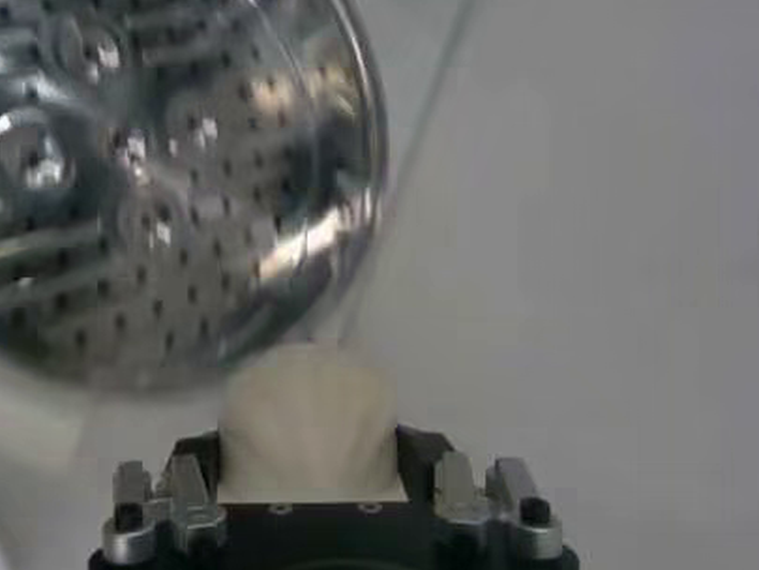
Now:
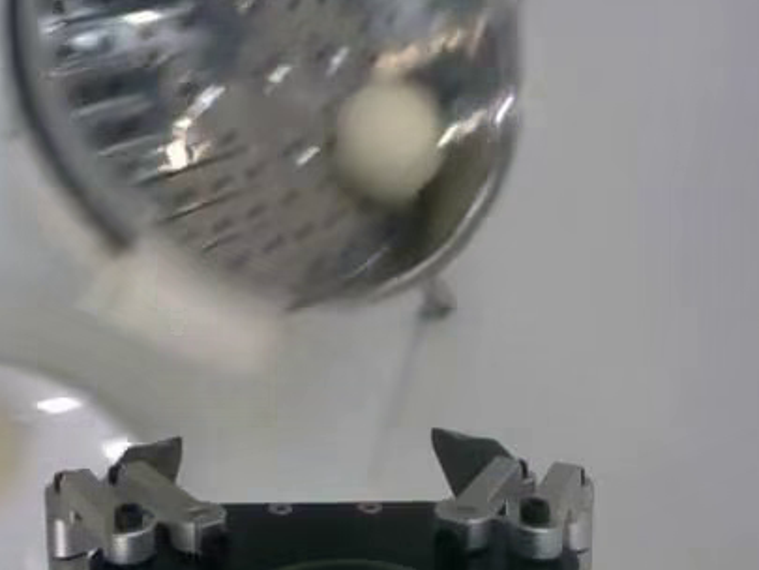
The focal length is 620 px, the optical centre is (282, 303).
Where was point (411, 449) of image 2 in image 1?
hidden
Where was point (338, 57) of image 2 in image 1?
[200, 130]
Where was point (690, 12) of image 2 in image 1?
[581, 92]
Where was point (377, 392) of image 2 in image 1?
hidden
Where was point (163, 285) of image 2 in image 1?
out of view
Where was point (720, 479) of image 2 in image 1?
out of view
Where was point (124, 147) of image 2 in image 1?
out of view
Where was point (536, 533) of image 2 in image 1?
on the gripper
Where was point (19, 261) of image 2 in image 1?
out of view
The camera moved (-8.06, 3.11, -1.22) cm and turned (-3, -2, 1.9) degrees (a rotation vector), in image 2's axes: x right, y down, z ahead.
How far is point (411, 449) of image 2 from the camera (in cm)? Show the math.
Same point in image 1: hidden, so can't triangulate
Estimated depth ≈ 58.9 cm
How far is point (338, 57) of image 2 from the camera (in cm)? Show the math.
Same point in image 1: (200, 130)
Lens distortion: small
With the camera's turn undone = (200, 130) rotated by (3, 2, -1.9) degrees = (215, 98)
Shift in x = 215 − 338 = -123 px
Pixels from centre = 215 − 282 = -67 px
Depth = (focal length × move right − pixels from centre × move ahead) / shift = (620 × (-8.06) − (-67) × (-1.22)) / (-123) = (-4997.2 − 81.74) / (-123) = -5078.94 / (-123) = 41.3 cm
